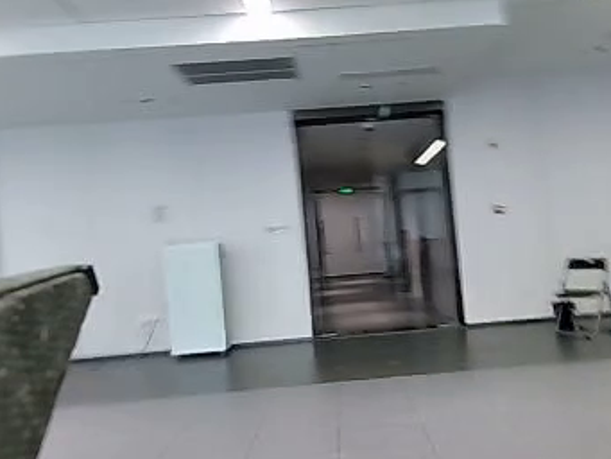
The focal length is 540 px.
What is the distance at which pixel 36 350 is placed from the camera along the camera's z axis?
9.1 cm

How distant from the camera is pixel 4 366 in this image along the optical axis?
87mm

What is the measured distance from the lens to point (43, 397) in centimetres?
9.4

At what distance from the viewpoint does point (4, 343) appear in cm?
8.6
